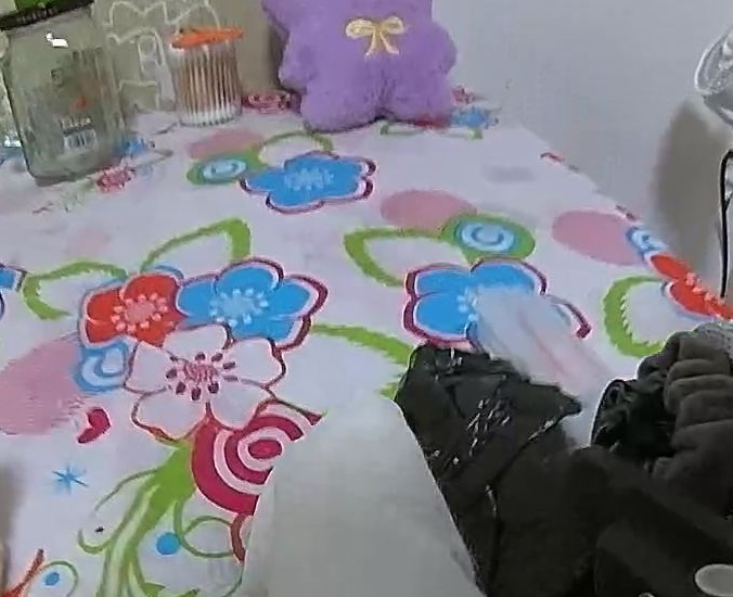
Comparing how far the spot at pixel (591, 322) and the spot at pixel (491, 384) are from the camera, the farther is the spot at pixel (591, 322).
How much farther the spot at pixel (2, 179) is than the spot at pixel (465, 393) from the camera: 311 mm.
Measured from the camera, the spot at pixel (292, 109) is 560 mm away.
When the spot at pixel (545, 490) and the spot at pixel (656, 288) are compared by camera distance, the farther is the spot at pixel (656, 288).
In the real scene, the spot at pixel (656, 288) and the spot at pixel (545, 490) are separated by 185 mm, point to point.
